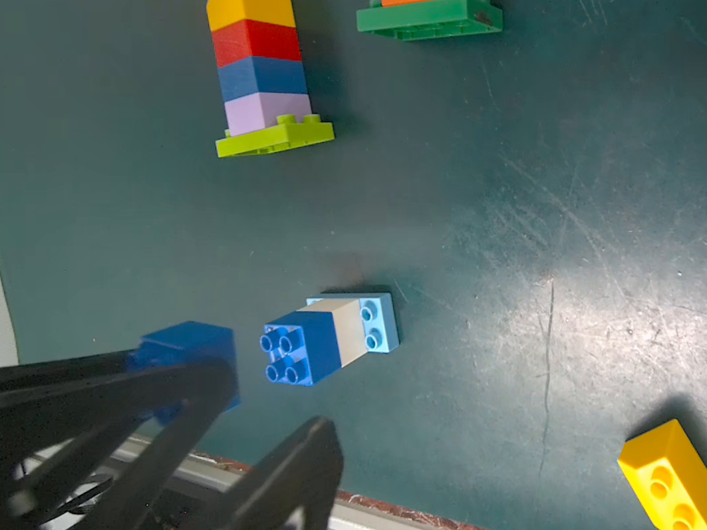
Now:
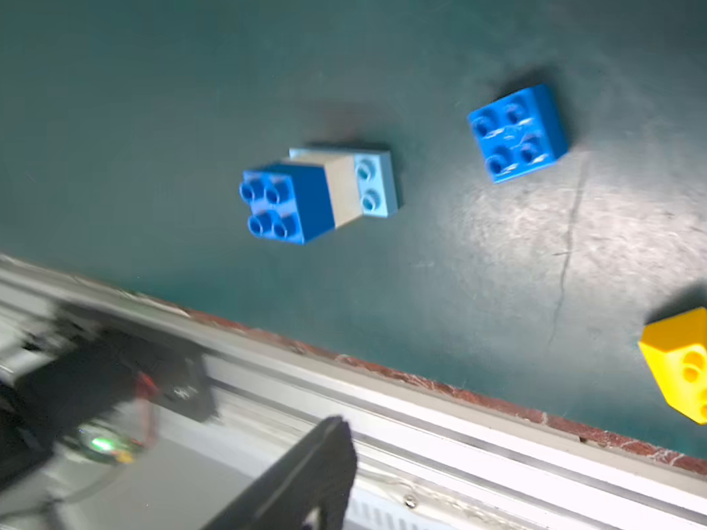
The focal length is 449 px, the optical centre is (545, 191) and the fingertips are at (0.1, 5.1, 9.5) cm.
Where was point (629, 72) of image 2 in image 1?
[577, 209]
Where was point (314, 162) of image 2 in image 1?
[323, 310]
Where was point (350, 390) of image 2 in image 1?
out of view
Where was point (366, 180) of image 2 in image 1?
[370, 320]
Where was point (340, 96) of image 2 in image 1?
[348, 248]
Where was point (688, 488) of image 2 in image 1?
out of view
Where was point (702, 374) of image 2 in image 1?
[670, 489]
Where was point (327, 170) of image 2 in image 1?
[335, 315]
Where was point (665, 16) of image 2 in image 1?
[597, 163]
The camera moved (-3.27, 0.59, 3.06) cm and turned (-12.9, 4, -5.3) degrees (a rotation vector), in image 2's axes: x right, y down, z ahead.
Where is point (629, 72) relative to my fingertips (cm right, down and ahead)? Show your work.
Same point in image 1: (577, 209)
Lens distortion: small
Corrected for the turn = (577, 209) rotated by (12.9, -4, 5.3) degrees = (549, 109)
Shift in x = 549 − 629 = -80 px
Pixels from centre = 549 − 545 = 4 px
Depth = (focal length × move right − pixels from centre × move ahead) ÷ shift = (449 × (-3.27) − 4 × 3.06) ÷ (-80) = (-1468.23 − 12.24) ÷ (-80) = -1480.47 ÷ (-80) = 18.5 cm
Right of the camera ≈ 3.5 cm
Down from the camera ≈ -4.6 cm
From the fingertips = (right, down, depth) − fingertips = (3.5, -4.6, 18.5) − (0.1, 5.1, 9.5) = (3.4, -9.7, 9.0) cm
Between the fingers? no
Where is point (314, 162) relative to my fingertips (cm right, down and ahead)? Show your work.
Same point in image 1: (323, 310)
Lens distortion: small
Corrected for the turn = (323, 310) rotated by (12.9, -4, 5.3) degrees = (284, 186)
Shift in x = 284 − 314 = -30 px
Pixels from centre = 284 − 545 = -261 px
Depth = (focal length × move right − pixels from centre × move ahead) ÷ shift = (449 × (-3.27) − (-261) × 3.06) ÷ (-30) = (-1468.23 − (-798.66)) ÷ (-30) = -669.57 ÷ (-30) = 22.3 cm
Right of the camera = (x − centre x) × depth ÷ focal length = (314 − 545) × 22.3 ÷ 449 = -11.5 cm
Down from the camera = (y − centre y) × depth ÷ focal length = (162 − 191) × 22.3 ÷ 449 = -1.4 cm
From the fingertips = (right, down, depth) − fingertips = (-11.5, -1.4, 22.3) − (0.1, 5.1, 9.5) = (-11.6, -6.5, 12.8) cm
Between the fingers? no
